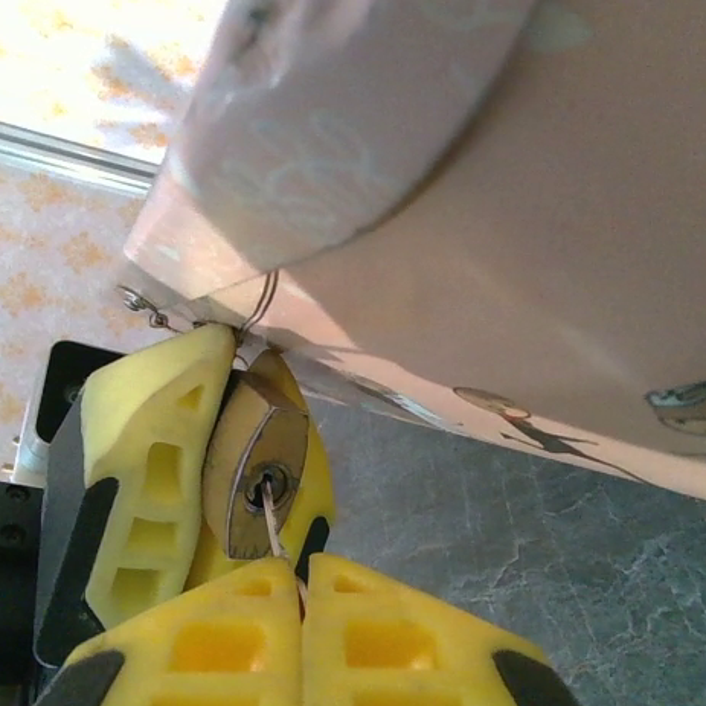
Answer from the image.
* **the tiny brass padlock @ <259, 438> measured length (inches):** 1.3
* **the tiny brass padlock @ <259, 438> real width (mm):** 19
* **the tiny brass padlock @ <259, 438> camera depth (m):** 0.111
